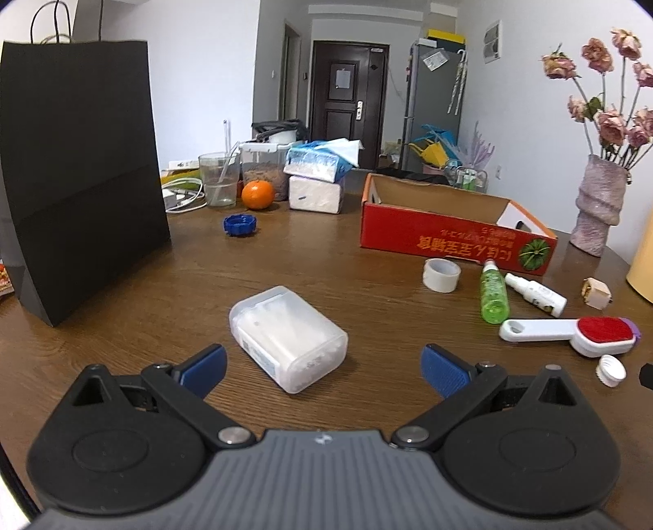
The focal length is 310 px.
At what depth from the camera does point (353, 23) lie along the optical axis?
3.503 meters

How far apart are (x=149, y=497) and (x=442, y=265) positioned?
0.401 m

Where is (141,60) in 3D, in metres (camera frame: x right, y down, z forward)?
(-0.262, -0.302, 0.296)

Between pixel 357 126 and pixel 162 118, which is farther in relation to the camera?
pixel 357 126

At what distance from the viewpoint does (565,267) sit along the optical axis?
0.466 m

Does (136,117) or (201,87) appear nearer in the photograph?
(136,117)

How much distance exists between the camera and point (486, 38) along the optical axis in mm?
1628

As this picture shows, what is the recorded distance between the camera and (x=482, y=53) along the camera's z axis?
1.849 m

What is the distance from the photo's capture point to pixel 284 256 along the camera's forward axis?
424 mm

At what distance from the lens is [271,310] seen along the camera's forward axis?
0.247m

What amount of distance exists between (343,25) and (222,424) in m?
5.174

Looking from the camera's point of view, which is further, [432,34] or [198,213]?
[432,34]

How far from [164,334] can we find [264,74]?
121.64 inches

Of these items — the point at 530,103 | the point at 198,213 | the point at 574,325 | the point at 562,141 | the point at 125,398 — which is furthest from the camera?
the point at 530,103

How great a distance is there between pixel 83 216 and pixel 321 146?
0.434m

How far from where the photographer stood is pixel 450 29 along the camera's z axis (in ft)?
8.485

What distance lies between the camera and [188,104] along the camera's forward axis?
2.479m

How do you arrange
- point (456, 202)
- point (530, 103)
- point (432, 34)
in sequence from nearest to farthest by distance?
point (456, 202), point (530, 103), point (432, 34)

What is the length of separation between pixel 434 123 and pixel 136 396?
129.37 inches

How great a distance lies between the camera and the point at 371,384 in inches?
9.37

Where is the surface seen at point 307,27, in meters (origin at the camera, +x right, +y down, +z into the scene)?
(-0.258, -3.663, 3.473)

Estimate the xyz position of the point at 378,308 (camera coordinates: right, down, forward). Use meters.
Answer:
(0.059, 0.040, 0.330)

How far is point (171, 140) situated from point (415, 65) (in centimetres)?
260.7
